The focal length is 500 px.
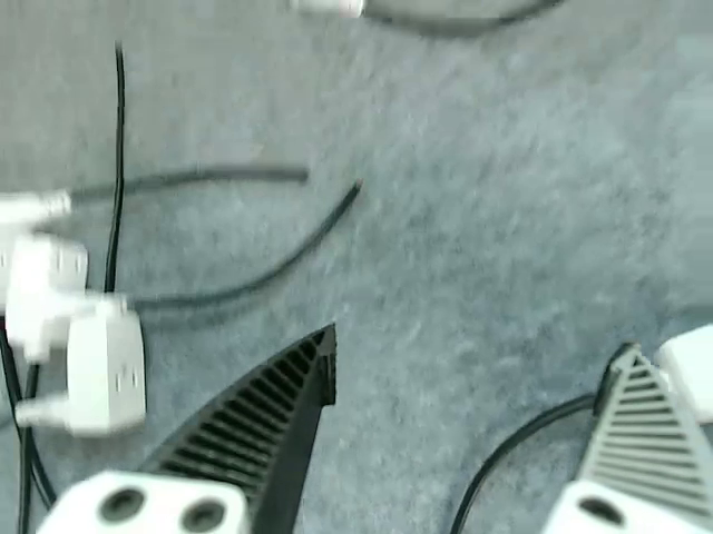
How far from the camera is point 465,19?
240 mm

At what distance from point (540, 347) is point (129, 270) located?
0.200m

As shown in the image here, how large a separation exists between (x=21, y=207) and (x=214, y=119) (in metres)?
0.105

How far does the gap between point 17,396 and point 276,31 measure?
232 mm

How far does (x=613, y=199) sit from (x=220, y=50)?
0.210 m

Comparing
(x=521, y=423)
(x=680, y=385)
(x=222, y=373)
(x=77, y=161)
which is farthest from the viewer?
(x=77, y=161)

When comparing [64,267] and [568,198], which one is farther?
[64,267]

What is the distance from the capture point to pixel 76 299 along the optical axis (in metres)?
0.236

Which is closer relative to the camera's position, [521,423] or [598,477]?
[598,477]

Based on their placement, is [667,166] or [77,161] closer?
[667,166]

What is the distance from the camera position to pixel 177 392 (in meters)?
0.237

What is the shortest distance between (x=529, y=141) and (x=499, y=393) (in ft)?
0.354

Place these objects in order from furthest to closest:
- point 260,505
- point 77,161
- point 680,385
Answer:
point 77,161
point 680,385
point 260,505

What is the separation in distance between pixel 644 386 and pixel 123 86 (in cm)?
29.2

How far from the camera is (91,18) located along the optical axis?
0.303m

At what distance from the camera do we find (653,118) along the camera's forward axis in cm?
20.9

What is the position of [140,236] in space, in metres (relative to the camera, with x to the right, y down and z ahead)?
(-0.111, -0.016, 0.260)

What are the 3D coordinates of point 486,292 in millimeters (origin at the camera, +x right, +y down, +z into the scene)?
(55, 10, 211)

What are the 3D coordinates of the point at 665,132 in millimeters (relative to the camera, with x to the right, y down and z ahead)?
(127, -55, 206)

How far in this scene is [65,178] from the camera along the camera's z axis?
281 millimetres

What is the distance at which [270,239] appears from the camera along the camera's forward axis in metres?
0.241

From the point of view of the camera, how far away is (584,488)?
0.252 feet

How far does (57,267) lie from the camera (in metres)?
0.242
